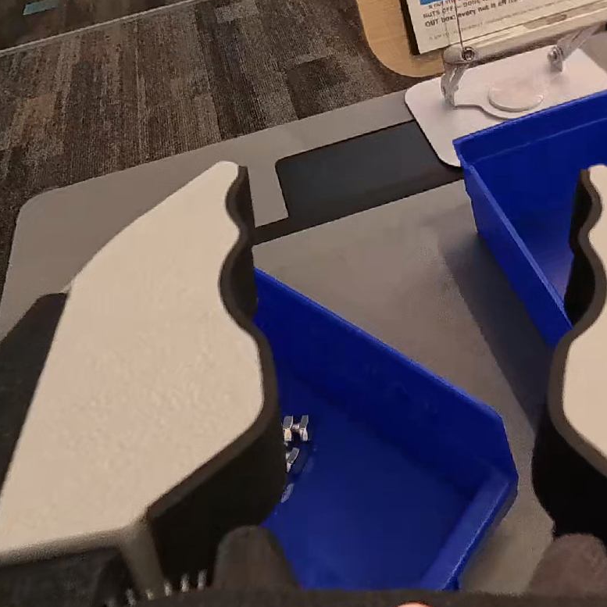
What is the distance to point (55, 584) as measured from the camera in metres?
0.066

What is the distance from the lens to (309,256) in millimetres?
584

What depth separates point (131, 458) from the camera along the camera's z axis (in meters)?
0.075

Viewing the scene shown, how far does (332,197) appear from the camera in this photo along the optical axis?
0.628 metres

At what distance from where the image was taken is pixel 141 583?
7.2 cm

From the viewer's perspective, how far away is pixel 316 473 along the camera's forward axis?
0.457 meters

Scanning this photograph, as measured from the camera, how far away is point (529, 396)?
1.461ft

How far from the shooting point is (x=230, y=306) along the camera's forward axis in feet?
0.308

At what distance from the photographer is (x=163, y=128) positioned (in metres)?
2.126
